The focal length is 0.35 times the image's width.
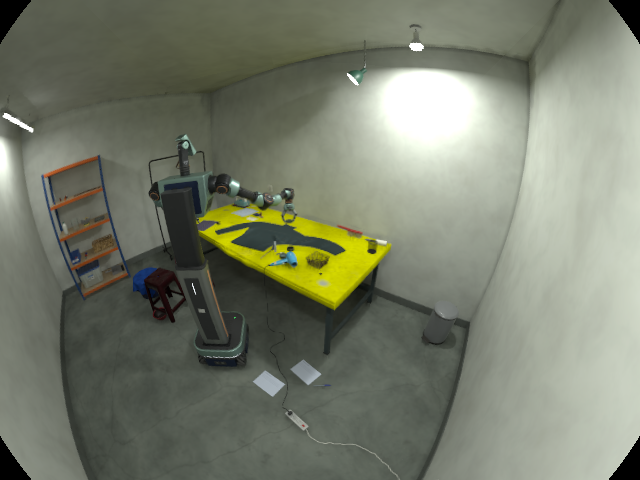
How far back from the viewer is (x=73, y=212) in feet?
5.920

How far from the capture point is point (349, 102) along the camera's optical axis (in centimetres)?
190.1

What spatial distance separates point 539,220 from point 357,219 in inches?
67.69

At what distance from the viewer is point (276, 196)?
1534mm

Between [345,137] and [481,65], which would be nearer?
[481,65]

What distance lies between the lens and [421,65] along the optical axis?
137.7 cm

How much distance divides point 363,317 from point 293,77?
9.064 feet

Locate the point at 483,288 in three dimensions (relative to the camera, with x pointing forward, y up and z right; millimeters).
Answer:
(1723, -460, 1551)

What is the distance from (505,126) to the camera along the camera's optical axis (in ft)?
3.883

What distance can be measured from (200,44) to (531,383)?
291.6 cm

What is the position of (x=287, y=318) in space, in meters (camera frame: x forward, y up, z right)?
(2.157, -0.786, -0.325)

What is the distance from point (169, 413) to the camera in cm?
106.3

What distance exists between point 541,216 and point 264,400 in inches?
84.46

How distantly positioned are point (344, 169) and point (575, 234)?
2.025 meters

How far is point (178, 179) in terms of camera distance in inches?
42.45

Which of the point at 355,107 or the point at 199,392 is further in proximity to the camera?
the point at 355,107

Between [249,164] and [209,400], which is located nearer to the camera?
[209,400]

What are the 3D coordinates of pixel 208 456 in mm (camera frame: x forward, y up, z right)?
(852, -1407, -725)

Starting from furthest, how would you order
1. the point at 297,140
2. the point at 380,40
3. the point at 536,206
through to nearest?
the point at 297,140 → the point at 380,40 → the point at 536,206

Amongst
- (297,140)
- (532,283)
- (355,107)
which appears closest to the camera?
(532,283)

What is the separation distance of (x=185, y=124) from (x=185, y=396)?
377.3 cm

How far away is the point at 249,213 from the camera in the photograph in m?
2.797

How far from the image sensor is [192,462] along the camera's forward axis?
77.6 cm
